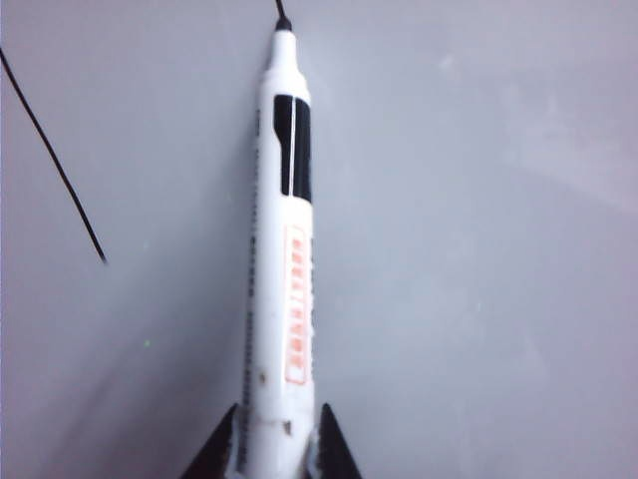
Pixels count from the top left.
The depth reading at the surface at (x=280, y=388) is 8.7 centimeters.
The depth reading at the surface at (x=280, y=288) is 9.5 centimeters.
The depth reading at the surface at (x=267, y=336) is 9.1 centimeters.
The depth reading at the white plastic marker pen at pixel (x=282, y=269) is 9.6 centimeters.
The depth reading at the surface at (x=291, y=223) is 10.1 centimeters.
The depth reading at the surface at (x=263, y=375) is 8.8 centimeters.
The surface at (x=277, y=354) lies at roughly 9.0 centimeters from the camera.
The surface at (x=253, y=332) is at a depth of 9.3 centimeters.
